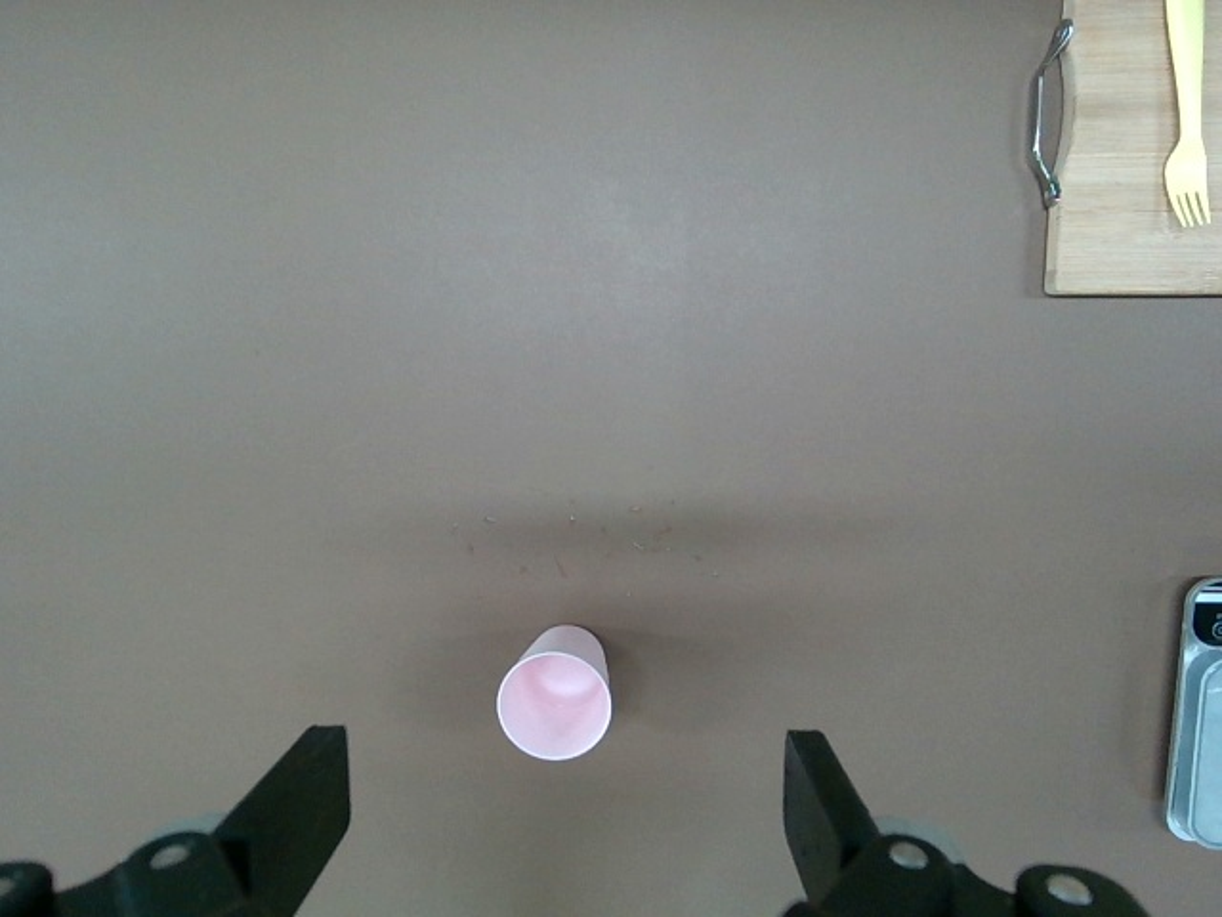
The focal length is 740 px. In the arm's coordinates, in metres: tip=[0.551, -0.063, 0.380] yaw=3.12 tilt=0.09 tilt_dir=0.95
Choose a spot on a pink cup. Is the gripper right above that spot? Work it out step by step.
Pink cup: pixel (554, 698)
Going straight down, the gripper lands at: (631, 463)
Error right in the image ~ -0.060 m
Error up in the image ~ -0.177 m
Image right, in the arm's axes = (cos(yaw), sin(yaw)) = (cos(3.12), sin(3.12)) = (-1.000, 0.022)
Image up, in the arm's axes = (-sin(yaw), cos(yaw)) = (-0.022, -1.000)
Move = error right * image right + error up * image up = -0.060 * (-1.000, 0.022) + (-0.177) * (-0.022, -1.000) = (0.064, 0.176) m
New position = tip + move = (0.551, -0.063) + (0.064, 0.176) = (0.615, 0.113) m
Distance to move = sqrt(0.064**2 + 0.176**2) = 0.187 m
Lined up (within 0.02 m)? 0.187 >= 0.02, so no
